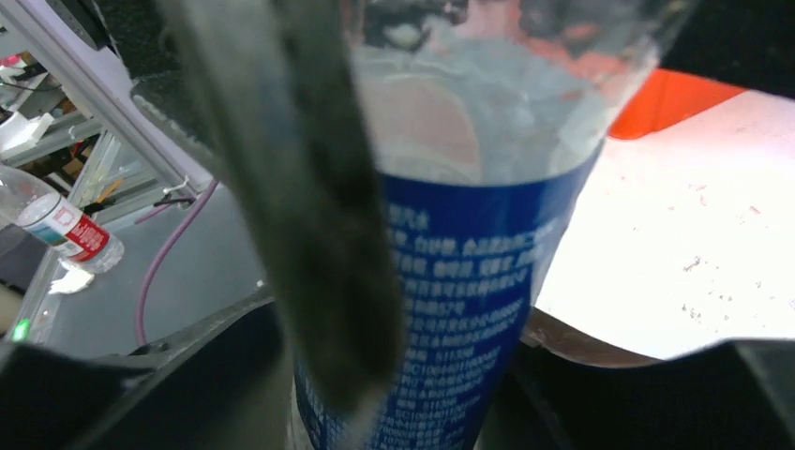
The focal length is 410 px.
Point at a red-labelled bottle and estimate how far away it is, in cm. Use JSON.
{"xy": [66, 225], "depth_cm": 57.5}
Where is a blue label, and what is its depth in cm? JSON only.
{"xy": [459, 309], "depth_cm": 6.5}
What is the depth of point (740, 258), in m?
0.377
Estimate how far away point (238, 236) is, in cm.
60.7
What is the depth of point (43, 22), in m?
0.491
